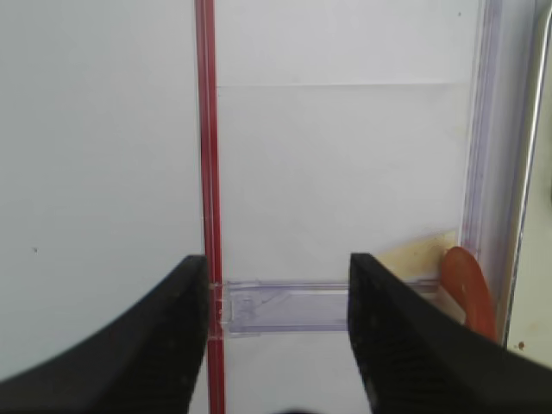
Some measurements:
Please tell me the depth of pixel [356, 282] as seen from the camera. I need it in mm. about 109mm
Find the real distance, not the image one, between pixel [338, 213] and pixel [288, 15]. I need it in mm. about 122mm
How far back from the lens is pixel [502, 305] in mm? about 267mm
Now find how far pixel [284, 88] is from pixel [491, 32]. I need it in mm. about 122mm
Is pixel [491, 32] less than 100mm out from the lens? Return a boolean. false
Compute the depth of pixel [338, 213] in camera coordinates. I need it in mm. about 270mm
